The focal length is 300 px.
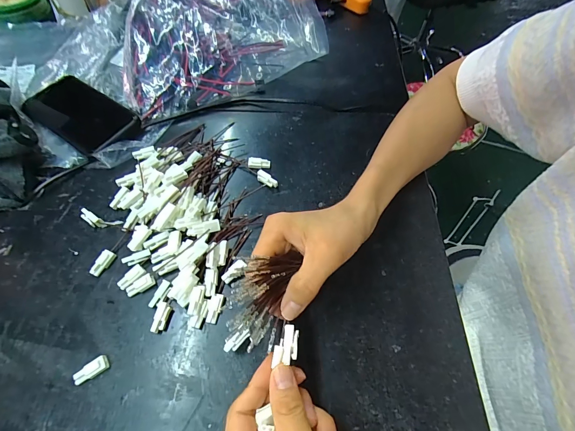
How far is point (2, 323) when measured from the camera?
26.7 centimetres

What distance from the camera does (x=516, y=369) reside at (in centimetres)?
26.2

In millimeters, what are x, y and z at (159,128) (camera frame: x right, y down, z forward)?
(-164, -112, 388)

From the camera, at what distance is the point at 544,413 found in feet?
0.749

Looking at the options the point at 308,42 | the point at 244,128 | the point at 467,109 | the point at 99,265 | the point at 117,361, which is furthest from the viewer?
the point at 308,42

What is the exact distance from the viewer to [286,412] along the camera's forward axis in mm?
185

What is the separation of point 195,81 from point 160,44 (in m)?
0.066

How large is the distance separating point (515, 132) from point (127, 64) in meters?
0.452

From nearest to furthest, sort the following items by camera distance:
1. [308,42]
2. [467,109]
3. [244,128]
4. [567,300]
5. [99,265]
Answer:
[567,300] → [99,265] → [467,109] → [244,128] → [308,42]

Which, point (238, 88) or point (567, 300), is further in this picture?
point (238, 88)

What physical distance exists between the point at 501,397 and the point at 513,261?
12.2cm

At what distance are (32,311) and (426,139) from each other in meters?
0.403

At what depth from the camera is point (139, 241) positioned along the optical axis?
28.6cm

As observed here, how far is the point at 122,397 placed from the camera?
23.7 centimetres

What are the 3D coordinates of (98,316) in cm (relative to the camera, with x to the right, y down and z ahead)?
(-16.7, 8.9, 26.8)

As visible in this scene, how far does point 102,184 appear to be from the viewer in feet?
1.122

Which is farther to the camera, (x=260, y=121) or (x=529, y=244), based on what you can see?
(x=260, y=121)

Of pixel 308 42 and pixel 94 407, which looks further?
pixel 308 42

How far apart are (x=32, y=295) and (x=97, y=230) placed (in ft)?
0.255

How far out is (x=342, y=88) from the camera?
421mm

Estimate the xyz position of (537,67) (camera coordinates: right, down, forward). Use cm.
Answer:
(19.6, -11.6, 23.7)

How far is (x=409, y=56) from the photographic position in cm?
161.9

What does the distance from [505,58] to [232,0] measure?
0.349m
